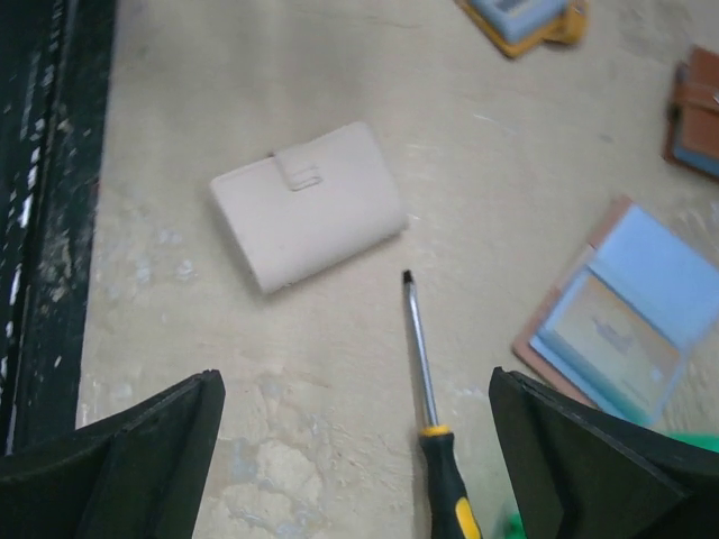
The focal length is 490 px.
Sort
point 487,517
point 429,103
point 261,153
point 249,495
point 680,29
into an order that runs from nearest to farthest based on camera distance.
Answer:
point 249,495 → point 487,517 → point 261,153 → point 429,103 → point 680,29

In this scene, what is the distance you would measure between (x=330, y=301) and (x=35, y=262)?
0.588 ft

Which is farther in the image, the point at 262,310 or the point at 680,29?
the point at 680,29

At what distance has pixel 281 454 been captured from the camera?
0.914 feet

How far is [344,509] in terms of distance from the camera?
0.28m

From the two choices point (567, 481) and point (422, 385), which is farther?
point (422, 385)

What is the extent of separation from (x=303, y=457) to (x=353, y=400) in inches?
1.71

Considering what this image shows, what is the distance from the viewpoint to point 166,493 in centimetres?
10.2

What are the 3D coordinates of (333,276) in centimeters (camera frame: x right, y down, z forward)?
(-1.7, 0.5, 31.4)

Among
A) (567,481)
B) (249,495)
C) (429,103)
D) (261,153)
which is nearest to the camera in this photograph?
(567,481)

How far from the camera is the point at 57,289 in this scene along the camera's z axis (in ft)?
0.95

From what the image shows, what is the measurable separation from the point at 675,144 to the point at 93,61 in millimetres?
436

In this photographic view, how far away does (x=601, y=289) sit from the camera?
0.34 m

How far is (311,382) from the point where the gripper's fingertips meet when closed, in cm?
15.3

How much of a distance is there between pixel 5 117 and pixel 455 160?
29.2cm

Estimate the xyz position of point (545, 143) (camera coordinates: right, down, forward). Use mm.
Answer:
(144, -98, 377)

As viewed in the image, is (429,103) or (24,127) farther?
(429,103)

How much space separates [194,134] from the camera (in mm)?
323

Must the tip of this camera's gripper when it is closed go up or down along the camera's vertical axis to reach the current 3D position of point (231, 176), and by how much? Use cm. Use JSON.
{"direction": "up", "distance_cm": 8.2}

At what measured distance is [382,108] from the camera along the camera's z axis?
356 millimetres

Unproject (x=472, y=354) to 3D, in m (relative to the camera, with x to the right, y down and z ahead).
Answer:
(0.074, 0.056, 0.318)

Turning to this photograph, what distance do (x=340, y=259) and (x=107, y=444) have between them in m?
0.23

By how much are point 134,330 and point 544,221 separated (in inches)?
11.24

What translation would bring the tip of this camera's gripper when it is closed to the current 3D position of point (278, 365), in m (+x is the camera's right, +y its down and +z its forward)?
(-0.048, 0.029, 0.144)

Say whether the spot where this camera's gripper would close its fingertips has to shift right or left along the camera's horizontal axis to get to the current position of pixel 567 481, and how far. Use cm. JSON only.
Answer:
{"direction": "right", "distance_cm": 4.1}

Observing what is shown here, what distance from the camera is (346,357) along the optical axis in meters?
0.30

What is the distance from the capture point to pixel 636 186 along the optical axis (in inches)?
15.12
